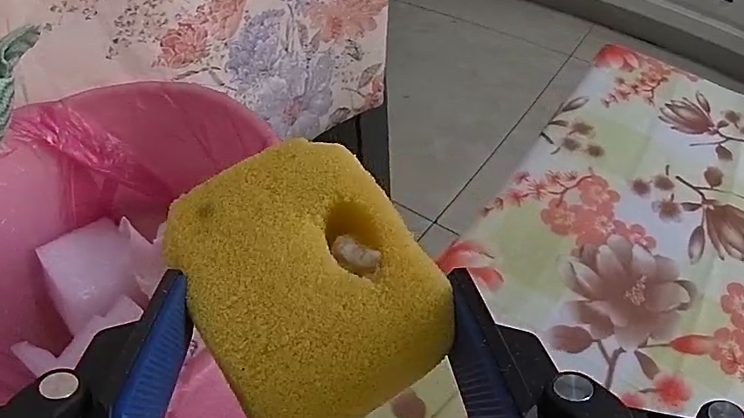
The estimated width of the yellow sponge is five centimetres.
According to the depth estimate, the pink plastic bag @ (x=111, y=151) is thirty-five centimetres from the camera.
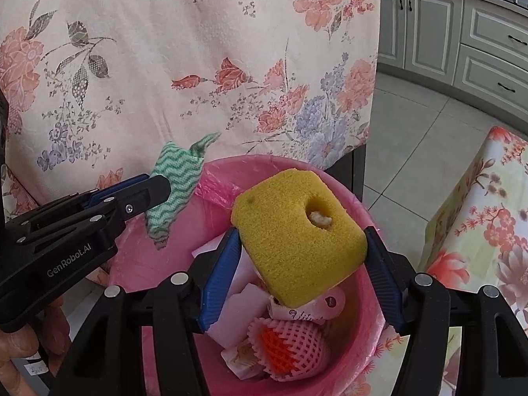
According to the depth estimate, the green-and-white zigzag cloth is fifteen centimetres from the camera.
